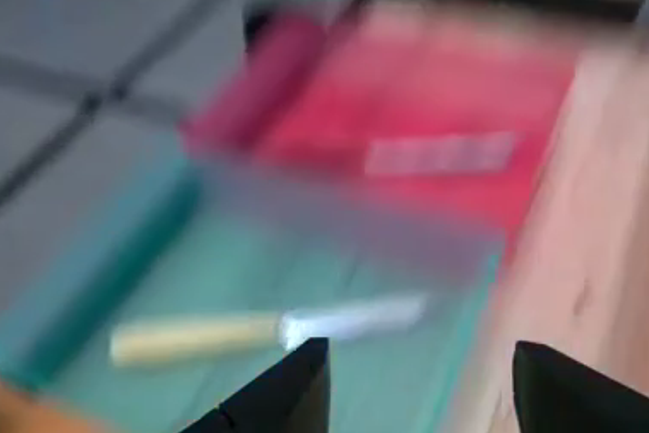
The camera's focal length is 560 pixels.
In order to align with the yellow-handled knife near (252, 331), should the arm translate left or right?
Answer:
left
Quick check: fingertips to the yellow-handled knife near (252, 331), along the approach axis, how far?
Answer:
230 mm
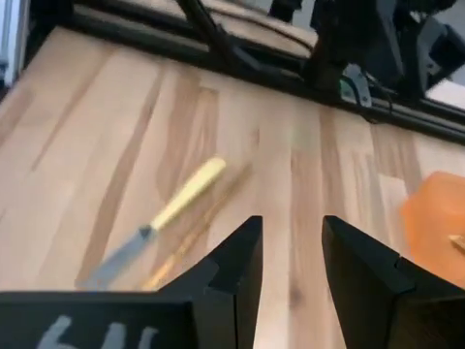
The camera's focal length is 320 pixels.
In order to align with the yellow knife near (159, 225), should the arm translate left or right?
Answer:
left
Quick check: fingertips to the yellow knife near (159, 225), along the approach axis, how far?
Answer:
167 mm
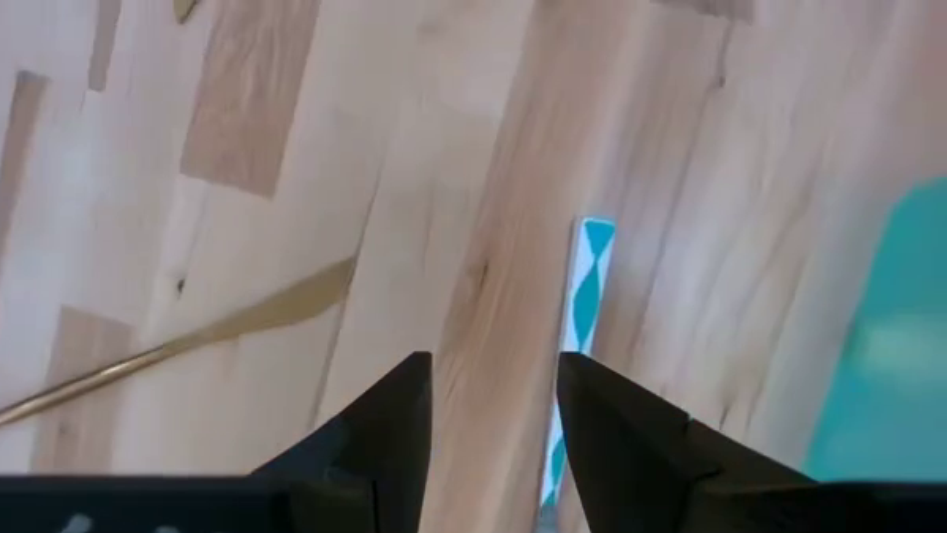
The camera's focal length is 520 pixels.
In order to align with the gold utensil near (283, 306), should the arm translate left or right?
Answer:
left
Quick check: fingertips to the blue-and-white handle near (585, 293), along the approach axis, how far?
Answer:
109 mm
